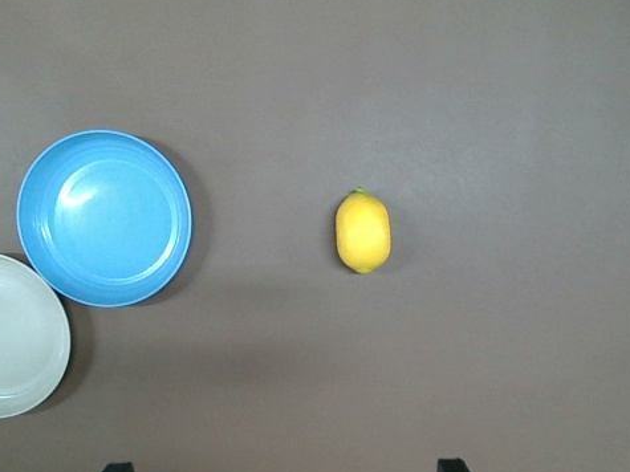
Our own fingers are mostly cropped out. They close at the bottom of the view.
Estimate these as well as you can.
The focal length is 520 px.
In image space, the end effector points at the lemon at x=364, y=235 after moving up.
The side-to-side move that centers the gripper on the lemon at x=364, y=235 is 2 in to the right.
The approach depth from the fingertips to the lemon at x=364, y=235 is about 15 in.
